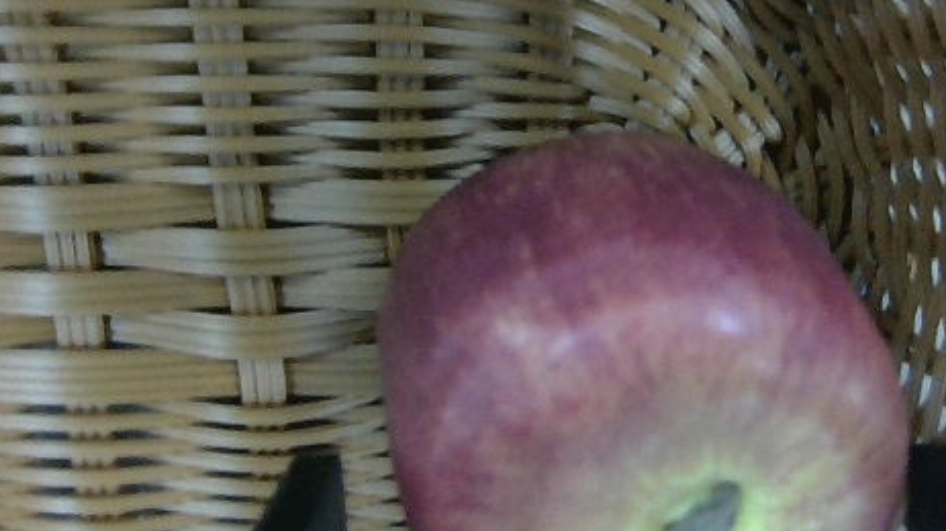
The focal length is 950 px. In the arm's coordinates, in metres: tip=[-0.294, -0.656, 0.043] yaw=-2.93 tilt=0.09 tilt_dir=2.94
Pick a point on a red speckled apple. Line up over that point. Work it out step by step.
Red speckled apple: pixel (648, 405)
Where the gripper would land: (619, 472)
Gap right in the image ≈ -0.002 m
Gap up in the image ≈ 0.029 m
Image right, in the arm's axes = (cos(yaw), sin(yaw)) = (cos(-2.93), sin(-2.93)) = (-0.978, -0.210)
Image up, in the arm's axes = (-sin(yaw), cos(yaw)) = (0.210, -0.978)
Move = gap right × image right + gap up × image up = -0.002 × (-0.978, -0.210) + 0.029 × (0.210, -0.978) = (0.008, -0.028) m
Goal = tip + move = (-0.294, -0.656) + (0.008, -0.028) = (-0.286, -0.684) m
Length of the move = √(0.008² + (-0.028)²) = 0.029 m
Lined up to begin with (within 0.02 m)? 0.029 ≥ 0.02, so no
